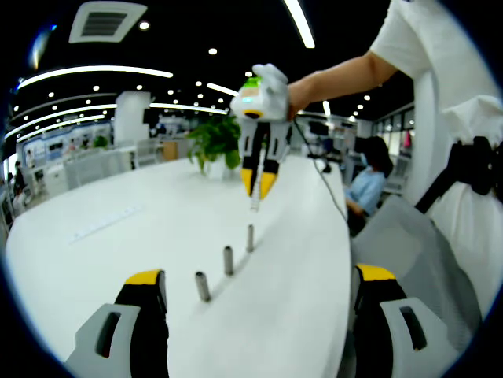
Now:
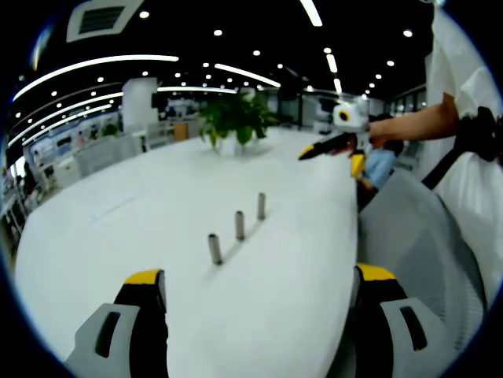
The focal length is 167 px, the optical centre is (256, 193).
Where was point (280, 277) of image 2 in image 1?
[272, 314]
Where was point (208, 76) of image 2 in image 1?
[200, 96]
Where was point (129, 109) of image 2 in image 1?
[121, 123]
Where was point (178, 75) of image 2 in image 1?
[170, 92]
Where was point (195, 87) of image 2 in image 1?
[186, 106]
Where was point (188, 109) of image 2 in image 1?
[178, 127]
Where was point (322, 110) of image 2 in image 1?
[311, 133]
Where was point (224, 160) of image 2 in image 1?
[212, 184]
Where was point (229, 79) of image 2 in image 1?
[220, 100]
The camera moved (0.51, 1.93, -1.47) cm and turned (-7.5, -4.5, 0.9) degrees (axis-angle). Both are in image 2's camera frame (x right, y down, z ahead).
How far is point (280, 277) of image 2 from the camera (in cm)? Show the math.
Match in image 1: (272, 314)
Lens distortion: too large to triangulate
Depth: about 22.0 cm
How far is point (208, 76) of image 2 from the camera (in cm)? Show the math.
Match in image 1: (200, 96)
Lens distortion: too large to triangulate
Depth: about 485.9 cm
